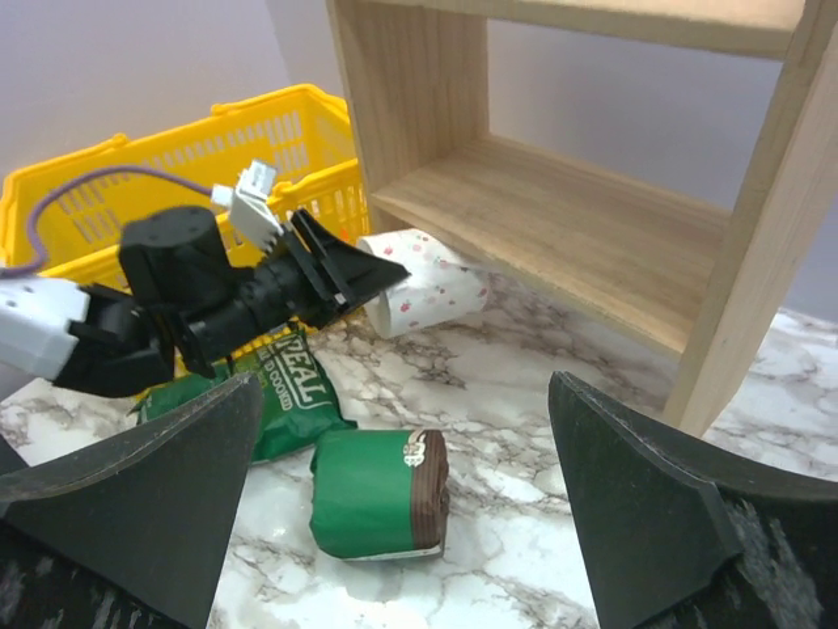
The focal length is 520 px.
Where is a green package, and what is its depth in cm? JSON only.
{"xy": [380, 503], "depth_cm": 43.7}
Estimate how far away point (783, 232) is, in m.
0.345
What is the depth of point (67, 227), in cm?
73.2
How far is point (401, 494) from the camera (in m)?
0.438
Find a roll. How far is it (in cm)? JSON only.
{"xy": [447, 287], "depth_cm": 53.7}
